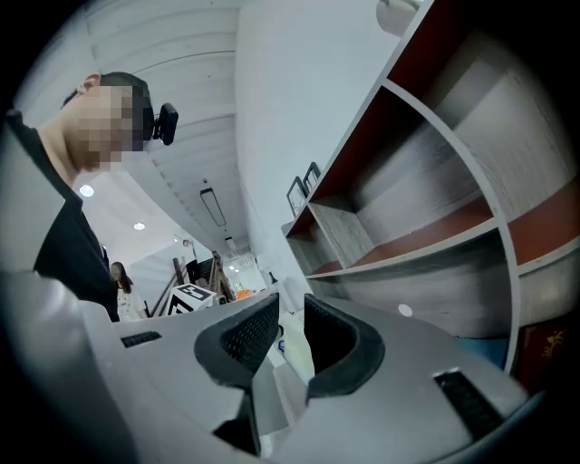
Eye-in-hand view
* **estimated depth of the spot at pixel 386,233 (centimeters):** 32.1
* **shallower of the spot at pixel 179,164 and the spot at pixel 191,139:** spot at pixel 191,139
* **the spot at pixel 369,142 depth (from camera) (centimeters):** 22.6
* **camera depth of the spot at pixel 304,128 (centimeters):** 44.9
